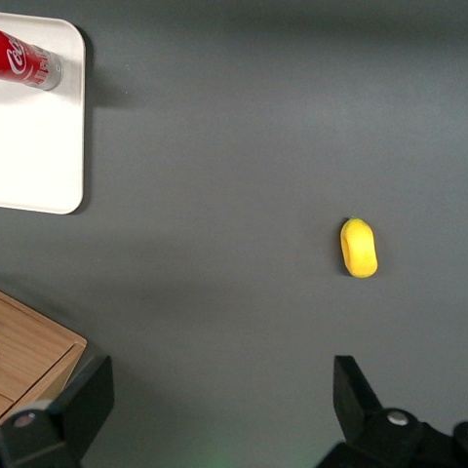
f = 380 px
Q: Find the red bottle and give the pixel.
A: (0,55)
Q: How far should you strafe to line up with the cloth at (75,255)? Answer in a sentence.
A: The camera can't see the cloth from here.
